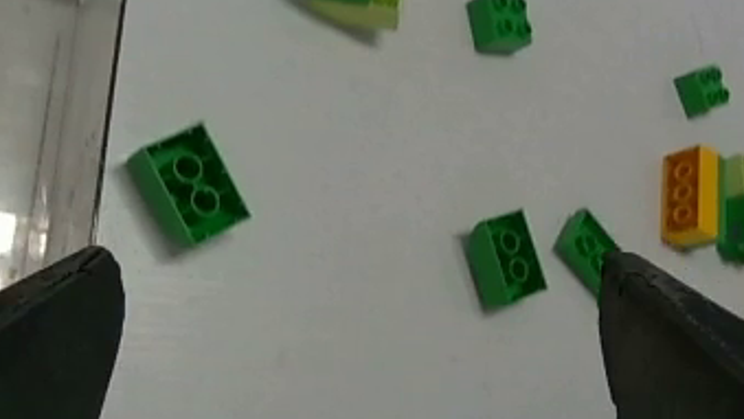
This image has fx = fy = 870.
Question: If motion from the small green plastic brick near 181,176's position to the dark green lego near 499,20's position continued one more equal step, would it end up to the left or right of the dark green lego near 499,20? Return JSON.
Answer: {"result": "right"}

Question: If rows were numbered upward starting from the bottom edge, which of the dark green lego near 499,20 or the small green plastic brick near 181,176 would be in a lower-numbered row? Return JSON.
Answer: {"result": "the small green plastic brick"}

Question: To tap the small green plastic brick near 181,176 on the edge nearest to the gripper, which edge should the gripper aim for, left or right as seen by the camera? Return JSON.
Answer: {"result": "right"}

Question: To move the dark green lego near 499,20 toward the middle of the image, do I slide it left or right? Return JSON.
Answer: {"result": "left"}

